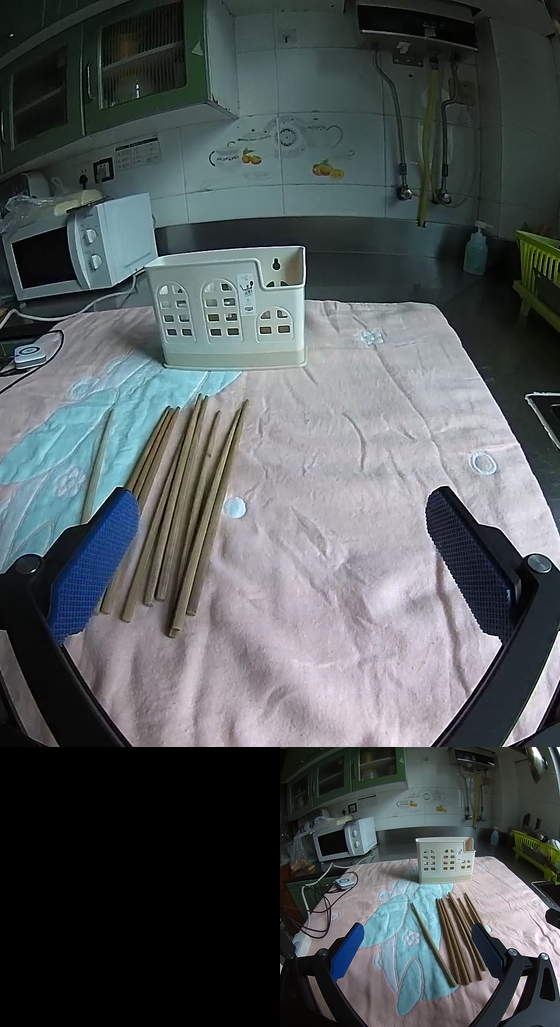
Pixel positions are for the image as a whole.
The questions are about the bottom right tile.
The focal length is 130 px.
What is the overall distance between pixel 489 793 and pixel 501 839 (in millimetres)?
454

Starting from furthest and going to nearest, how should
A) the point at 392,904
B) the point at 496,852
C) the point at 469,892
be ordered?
the point at 496,852
the point at 469,892
the point at 392,904

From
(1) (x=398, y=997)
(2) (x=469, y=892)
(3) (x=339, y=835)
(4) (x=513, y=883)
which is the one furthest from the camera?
(3) (x=339, y=835)

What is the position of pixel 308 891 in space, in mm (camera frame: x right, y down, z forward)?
(-838, 33, 737)

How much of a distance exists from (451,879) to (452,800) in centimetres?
90.7

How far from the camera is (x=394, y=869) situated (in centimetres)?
56.5

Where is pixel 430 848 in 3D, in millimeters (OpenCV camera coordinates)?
(31, -114, 385)

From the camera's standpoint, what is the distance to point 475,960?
0.203 m

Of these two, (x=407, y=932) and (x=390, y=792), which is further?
(x=390, y=792)

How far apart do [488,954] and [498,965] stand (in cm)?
1.5

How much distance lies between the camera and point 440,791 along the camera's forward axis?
35.86 inches

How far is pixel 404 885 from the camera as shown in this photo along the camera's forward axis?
44.7cm

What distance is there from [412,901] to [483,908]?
197 mm

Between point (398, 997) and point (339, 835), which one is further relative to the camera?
point (339, 835)

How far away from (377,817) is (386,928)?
1049mm

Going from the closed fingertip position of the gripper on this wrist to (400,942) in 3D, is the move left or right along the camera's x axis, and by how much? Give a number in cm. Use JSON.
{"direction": "left", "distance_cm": 3.8}

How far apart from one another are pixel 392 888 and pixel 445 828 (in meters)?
0.884

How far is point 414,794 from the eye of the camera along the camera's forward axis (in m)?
0.922

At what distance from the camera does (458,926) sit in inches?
11.24

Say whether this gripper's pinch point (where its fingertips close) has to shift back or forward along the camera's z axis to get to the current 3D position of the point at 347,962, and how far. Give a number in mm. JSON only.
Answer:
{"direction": "back", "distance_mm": 58}

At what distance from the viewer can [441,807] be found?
98.9 cm

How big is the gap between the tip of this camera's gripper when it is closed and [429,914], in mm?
194

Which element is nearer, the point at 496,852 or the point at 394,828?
the point at 496,852

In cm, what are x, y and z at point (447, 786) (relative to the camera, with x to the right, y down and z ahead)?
(24.3, -86.4, 88.2)

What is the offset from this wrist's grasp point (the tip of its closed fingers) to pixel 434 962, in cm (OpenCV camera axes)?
(2.9, 10.4, 8.3)

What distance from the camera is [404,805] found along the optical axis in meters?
0.974

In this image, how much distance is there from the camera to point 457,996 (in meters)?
0.152
